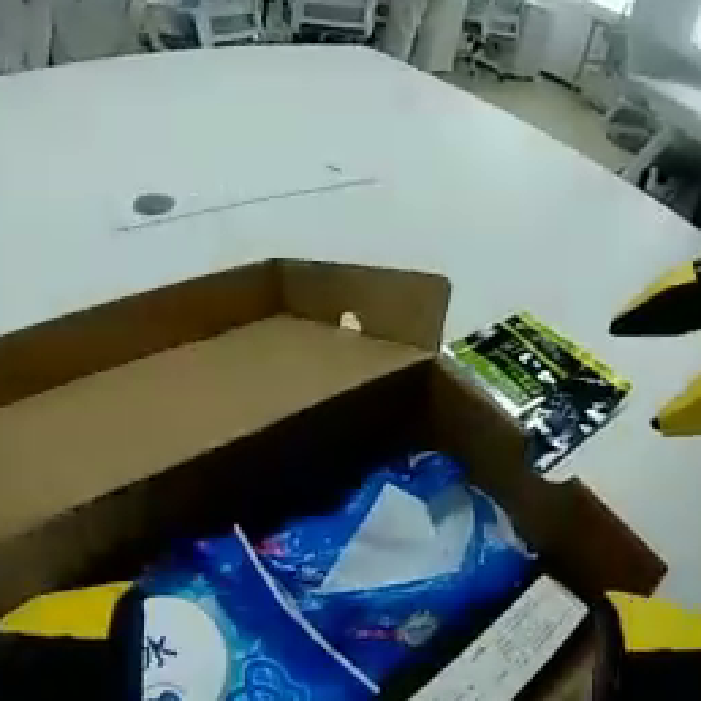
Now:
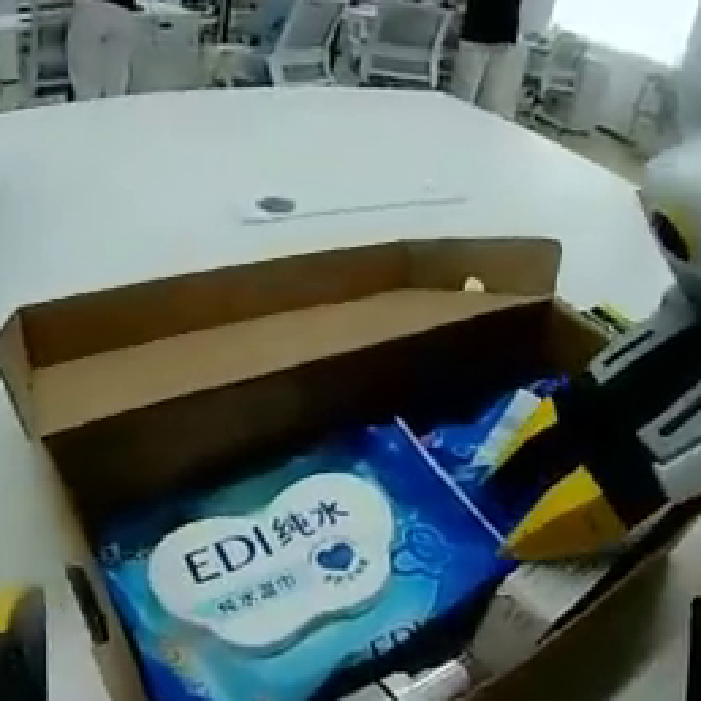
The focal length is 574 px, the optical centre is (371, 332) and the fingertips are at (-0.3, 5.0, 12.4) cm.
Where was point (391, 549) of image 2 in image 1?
[225, 695]
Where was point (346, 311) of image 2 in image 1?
[207, 352]
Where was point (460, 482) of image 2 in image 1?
[306, 612]
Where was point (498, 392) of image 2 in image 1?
[373, 467]
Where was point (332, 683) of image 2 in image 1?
out of view
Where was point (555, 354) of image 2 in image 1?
[439, 419]
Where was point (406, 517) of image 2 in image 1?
[247, 649]
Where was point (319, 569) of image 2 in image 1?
out of view
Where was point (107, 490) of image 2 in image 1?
out of view
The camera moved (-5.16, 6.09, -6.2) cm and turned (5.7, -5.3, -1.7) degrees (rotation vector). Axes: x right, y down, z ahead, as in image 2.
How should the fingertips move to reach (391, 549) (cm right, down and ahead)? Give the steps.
In image 1: (225, 695)
Lens distortion: too large to triangulate
Depth ≈ 23.5 cm
Right of the camera ≈ 0.9 cm
Down from the camera ≈ 9.4 cm
From the fingertips = (right, down, depth) − fingertips = (0.9, 9.4, 23.5) − (-0.3, 5.0, 12.4) = (1.2, 4.4, 11.1) cm
Between the fingers? no
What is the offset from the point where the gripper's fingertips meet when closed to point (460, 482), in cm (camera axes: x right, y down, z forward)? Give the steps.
In image 1: (306, 612)
Lens distortion: too large to triangulate
Depth ≈ 26.1 cm
Right of the camera ≈ 4.2 cm
Down from the camera ≈ 7.0 cm
From the fingertips = (right, down, depth) − fingertips = (4.2, 7.0, 26.1) − (-0.3, 5.0, 12.4) = (4.5, 2.0, 13.7) cm
Between the fingers? no
